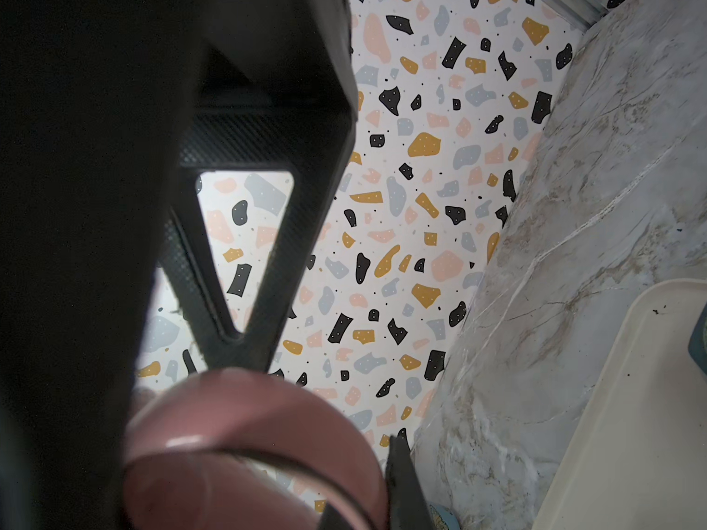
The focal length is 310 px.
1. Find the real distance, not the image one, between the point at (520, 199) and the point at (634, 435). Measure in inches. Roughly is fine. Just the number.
15
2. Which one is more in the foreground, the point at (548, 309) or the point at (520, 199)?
point at (548, 309)
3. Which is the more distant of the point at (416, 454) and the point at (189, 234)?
point at (416, 454)
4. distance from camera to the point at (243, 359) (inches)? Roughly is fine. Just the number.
4
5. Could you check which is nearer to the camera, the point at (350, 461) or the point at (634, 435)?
point at (350, 461)
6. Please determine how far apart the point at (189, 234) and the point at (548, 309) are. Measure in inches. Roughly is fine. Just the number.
16
